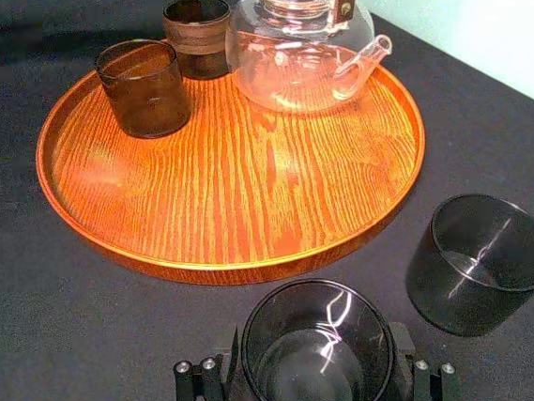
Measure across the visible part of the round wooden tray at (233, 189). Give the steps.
True span: about 28.4 cm
Edge pixels: (40, 179), (419, 173)
Apparent span = sqrt((419 - 40)^2 + (179 - 173)^2) = 379 px
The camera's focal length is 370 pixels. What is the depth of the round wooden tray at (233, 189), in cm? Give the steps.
Distance = focal length * true span / apparent span = 370 * 28.4 / 379 = 27.7 cm
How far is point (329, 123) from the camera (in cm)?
34.7
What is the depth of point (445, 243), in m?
0.251
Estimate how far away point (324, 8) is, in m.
0.299
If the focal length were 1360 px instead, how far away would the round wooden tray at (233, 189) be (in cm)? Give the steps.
Distance = focal length * true span / apparent span = 1360 * 28.4 / 379 = 101.9 cm
